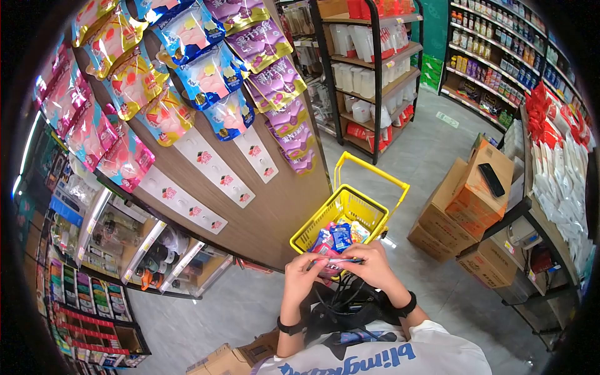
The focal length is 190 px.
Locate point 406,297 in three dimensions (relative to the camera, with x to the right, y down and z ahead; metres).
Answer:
(0.197, 0.202, 0.311)

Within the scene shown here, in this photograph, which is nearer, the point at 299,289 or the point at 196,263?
the point at 299,289

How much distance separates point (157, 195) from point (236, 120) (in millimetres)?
259

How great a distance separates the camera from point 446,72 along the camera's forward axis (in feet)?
5.311

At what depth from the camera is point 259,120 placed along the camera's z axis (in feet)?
1.489

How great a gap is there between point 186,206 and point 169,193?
67 millimetres

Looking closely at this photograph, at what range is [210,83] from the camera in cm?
25.5

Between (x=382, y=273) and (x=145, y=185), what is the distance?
541 millimetres

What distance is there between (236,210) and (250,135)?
0.251 meters

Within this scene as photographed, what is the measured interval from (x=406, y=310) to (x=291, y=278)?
0.824 ft

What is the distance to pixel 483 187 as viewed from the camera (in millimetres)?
521

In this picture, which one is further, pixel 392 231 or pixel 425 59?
pixel 425 59

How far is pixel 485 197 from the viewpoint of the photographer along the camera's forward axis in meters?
0.495

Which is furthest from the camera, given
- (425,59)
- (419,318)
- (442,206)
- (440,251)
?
(425,59)

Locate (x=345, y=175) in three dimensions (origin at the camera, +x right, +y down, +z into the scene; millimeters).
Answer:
(297, -171, 1515)

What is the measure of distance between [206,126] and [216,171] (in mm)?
130

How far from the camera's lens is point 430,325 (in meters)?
0.272

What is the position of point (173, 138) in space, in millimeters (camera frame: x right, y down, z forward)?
(-261, -113, 295)

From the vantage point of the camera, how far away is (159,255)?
0.871m

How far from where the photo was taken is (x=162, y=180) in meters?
0.346

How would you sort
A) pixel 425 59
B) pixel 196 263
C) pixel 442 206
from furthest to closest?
pixel 425 59, pixel 196 263, pixel 442 206

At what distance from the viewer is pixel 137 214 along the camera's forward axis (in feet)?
2.426
